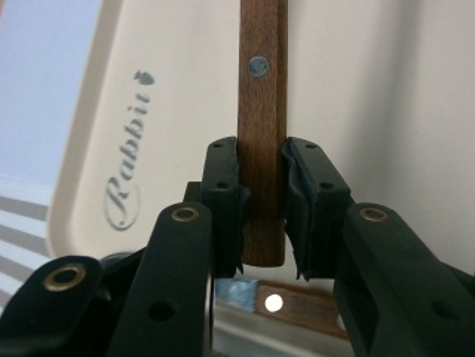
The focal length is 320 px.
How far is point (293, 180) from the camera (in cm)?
9.4
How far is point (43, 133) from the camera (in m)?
0.26
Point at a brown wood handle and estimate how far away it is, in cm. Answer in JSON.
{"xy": [260, 37], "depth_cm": 10.9}
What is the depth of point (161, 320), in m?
0.05
